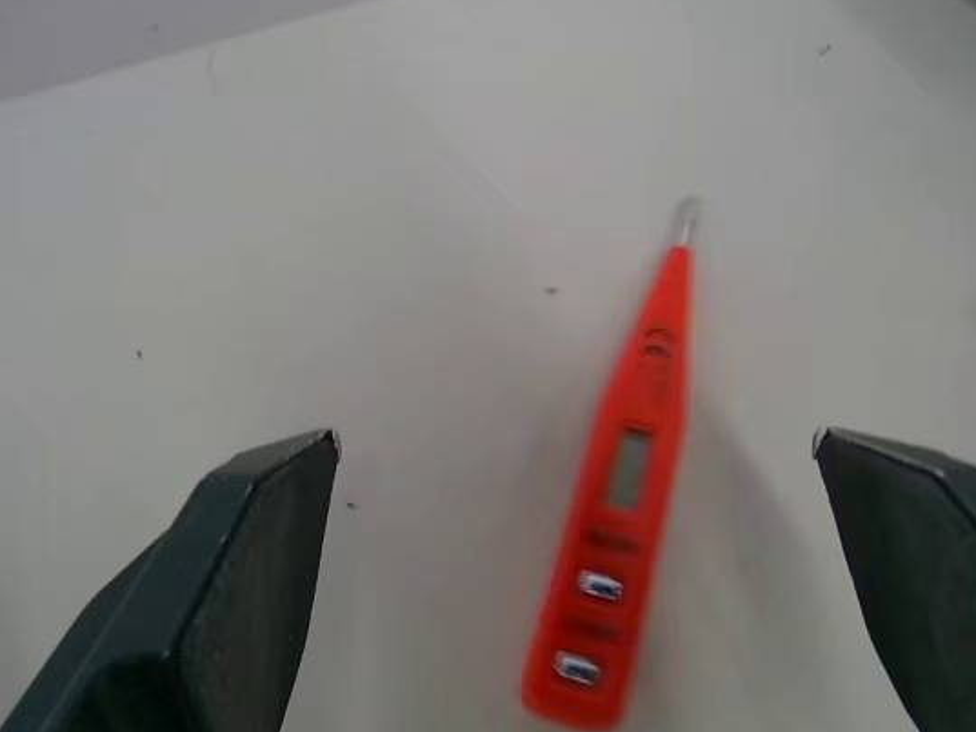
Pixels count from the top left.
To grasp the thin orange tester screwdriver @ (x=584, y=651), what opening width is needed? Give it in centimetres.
1.6 centimetres
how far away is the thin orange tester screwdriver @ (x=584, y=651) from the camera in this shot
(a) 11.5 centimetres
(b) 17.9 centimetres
a
